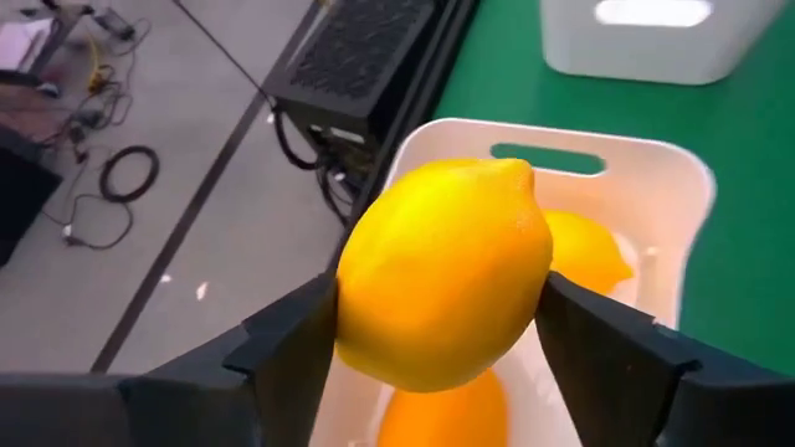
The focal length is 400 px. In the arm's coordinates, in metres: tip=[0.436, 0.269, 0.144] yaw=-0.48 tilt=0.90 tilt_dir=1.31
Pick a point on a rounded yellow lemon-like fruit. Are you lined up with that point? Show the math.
Rounded yellow lemon-like fruit: pixel (444, 270)
Spot straight below the gripper: (437, 297)
Error right in the picture ≈ 0.006 m
Error up in the picture ≈ -0.003 m
Picture right, in the arm's axes = (cos(yaw), sin(yaw)) = (cos(-0.48), sin(-0.48)) = (0.887, -0.462)
Picture up, in the arm's axes = (-sin(yaw), cos(yaw)) = (0.462, 0.887)
Move = error right × picture right + error up × picture up = 0.006 × (0.887, -0.462) + (-0.003) × (0.462, 0.887) = (0.004, -0.005) m
Target = tip + move = (0.436, 0.269) + (0.004, -0.005) = (0.440, 0.264) m
Distance to move = √(0.004² + (-0.005)²) = 0.006 m
Lined up (within 0.02 m)? 0.006 < 0.02, so yes
